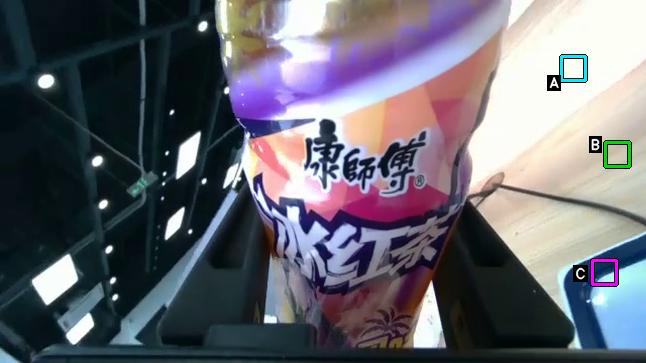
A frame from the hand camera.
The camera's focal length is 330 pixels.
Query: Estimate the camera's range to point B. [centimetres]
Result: Somewhere near 32.7cm.
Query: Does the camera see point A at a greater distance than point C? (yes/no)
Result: Yes.
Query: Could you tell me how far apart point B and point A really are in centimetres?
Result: roughly 14.8cm
